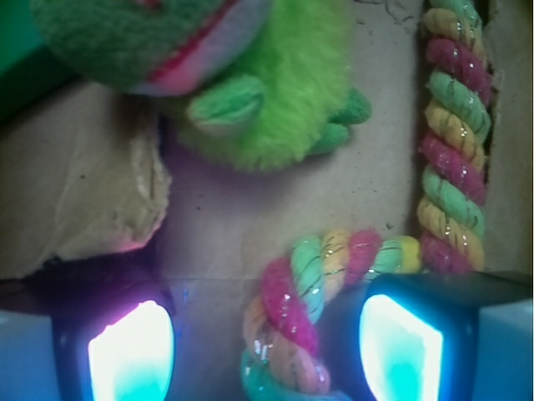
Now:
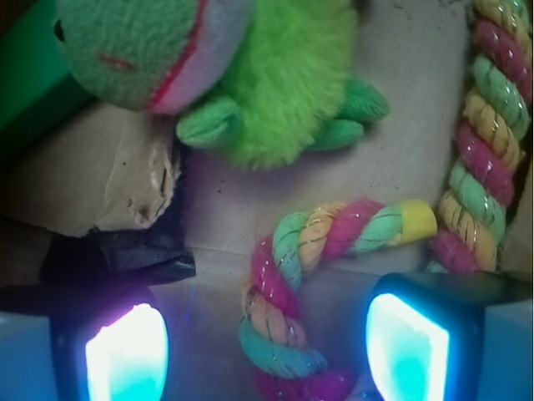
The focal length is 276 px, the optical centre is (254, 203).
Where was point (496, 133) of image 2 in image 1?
moved
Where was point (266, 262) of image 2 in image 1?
moved
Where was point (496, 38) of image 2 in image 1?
moved
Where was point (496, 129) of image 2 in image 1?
moved
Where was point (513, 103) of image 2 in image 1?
moved
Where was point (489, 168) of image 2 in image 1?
moved
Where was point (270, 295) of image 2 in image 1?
moved
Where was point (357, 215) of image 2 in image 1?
moved
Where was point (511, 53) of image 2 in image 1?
moved
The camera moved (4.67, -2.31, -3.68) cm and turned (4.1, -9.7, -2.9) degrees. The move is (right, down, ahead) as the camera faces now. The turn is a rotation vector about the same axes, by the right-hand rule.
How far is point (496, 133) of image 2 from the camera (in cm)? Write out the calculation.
In image 1: it moved, so can't triangulate
Depth by eye ≈ 7.8 cm
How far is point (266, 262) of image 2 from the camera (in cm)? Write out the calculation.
In image 1: it moved, so can't triangulate
Depth by eye ≈ 9.3 cm
